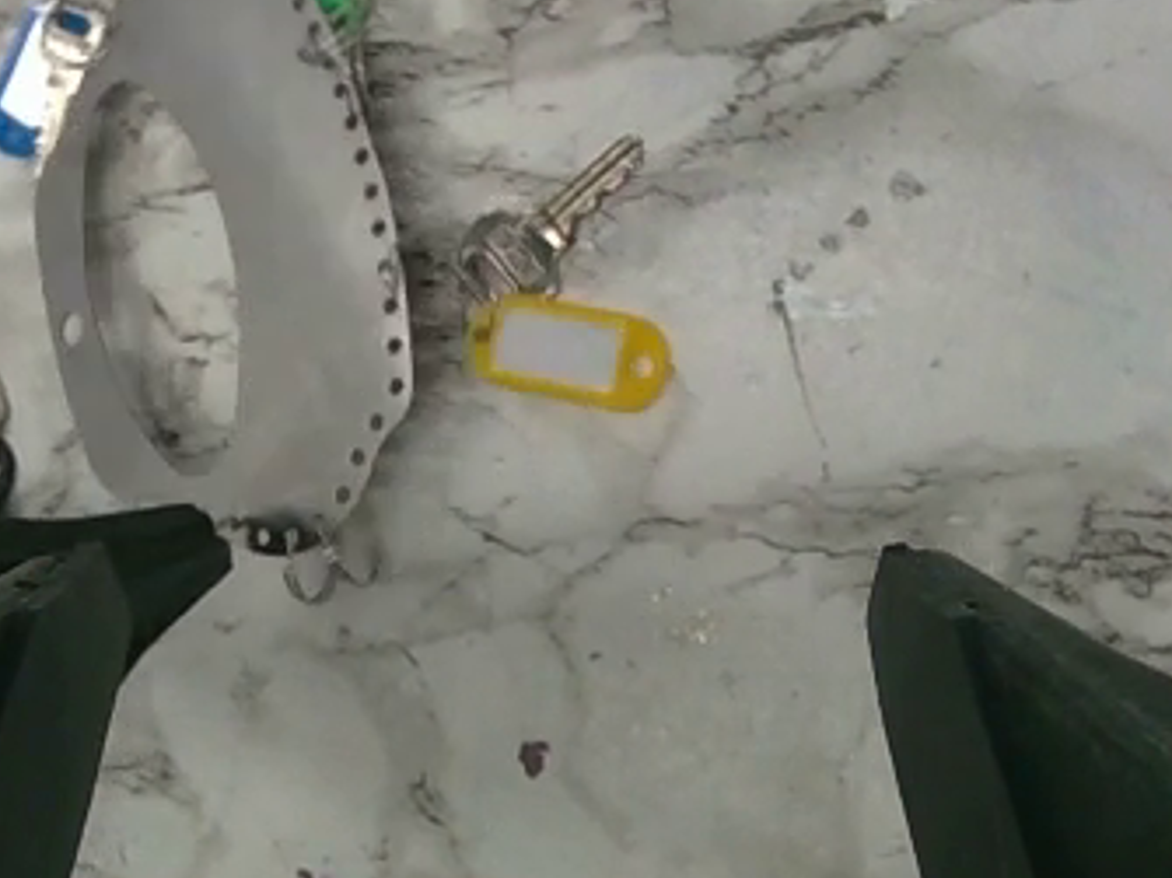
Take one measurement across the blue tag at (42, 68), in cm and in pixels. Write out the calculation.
True size ≈ 4.8 cm
Edge pixels: (4, 153), (72, 4)
Size in the image = √((72 − 4)² + (153 − 4)²) = 164 px
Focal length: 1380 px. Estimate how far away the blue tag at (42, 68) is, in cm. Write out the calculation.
Depth = focal length × true size / size in the image = 1380 × 4.8 / 164 = 40.4 cm
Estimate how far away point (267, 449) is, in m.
0.349
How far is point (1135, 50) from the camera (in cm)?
25.8
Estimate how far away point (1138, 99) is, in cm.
25.8
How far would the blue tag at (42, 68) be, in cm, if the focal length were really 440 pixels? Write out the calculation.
Depth = focal length × true size / size in the image = 440 × 4.8 / 164 = 12.9 cm
